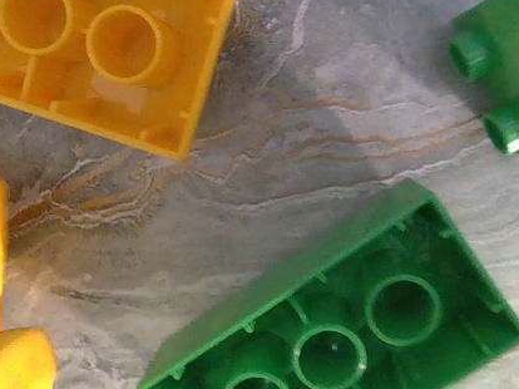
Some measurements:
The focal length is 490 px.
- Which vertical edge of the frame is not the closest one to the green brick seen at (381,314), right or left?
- Left.
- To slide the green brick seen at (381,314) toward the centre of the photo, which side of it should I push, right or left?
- Right.
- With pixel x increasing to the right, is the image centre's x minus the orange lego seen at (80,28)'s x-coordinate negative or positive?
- Positive.
